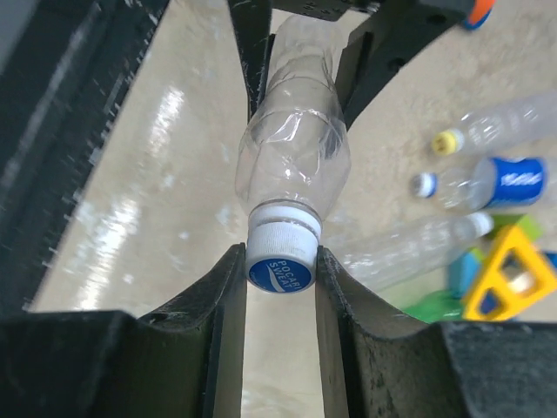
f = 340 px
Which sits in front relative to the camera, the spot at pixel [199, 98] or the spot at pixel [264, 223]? The spot at pixel [264, 223].
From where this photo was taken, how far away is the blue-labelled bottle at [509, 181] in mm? 417 millimeters.
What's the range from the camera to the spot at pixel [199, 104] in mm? 383 millimeters.
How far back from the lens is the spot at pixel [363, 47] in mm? 164 millimeters.
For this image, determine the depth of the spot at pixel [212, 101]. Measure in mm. 387 millimeters.
